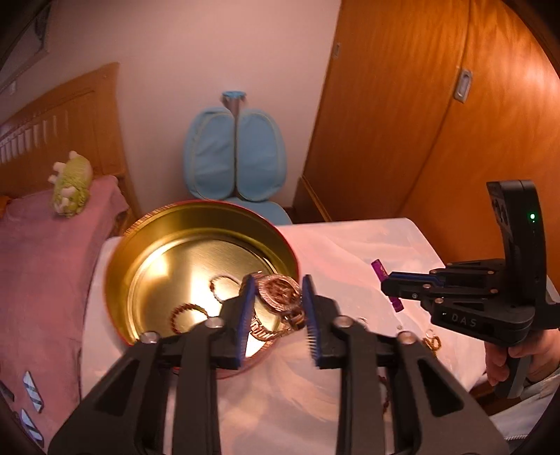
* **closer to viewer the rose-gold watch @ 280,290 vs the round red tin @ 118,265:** rose-gold watch
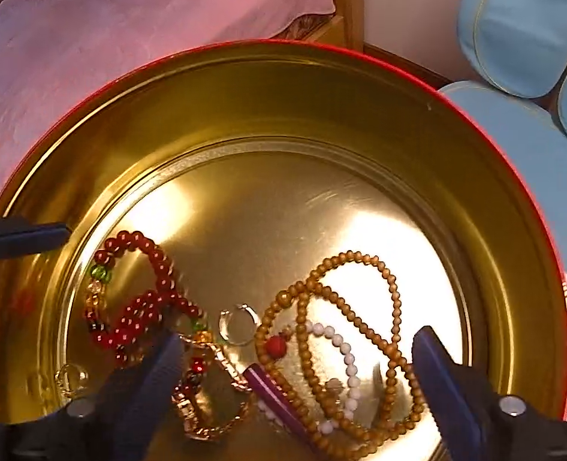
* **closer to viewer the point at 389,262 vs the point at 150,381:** point at 150,381
